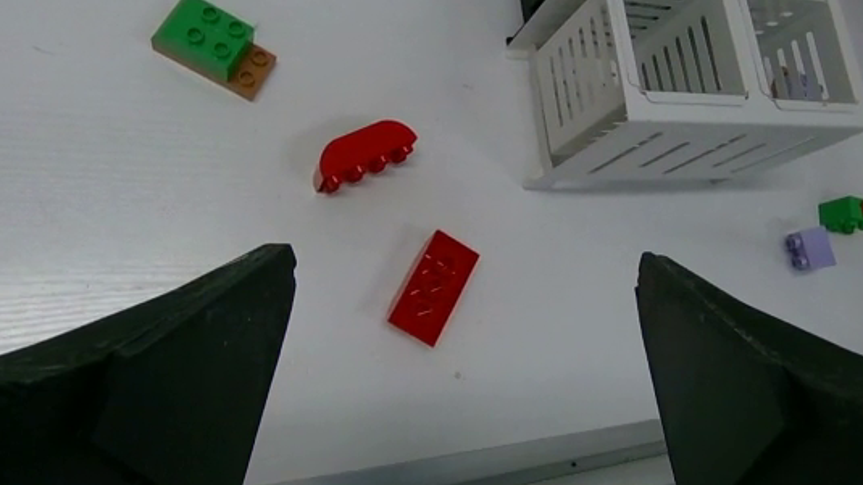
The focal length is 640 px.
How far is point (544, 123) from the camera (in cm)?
44.2
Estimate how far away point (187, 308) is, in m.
0.102
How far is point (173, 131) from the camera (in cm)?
36.3
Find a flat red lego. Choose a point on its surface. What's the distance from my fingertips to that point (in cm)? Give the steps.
Where the fingertips would meet: at (461, 263), depth ≈ 14.9 cm
Flat red lego: at (434, 286), depth ≈ 37.8 cm
Forward = object depth - fingertip depth = 37.8 - 14.9 = 22.9 cm
Right of the fingertips ≈ -2.5 cm
Down from the fingertips ≈ 3.9 cm
Straight-line distance = √(forward² + right² + down²) = √(22.9² + (-2.5)² + 3.9²) = 23.4 cm
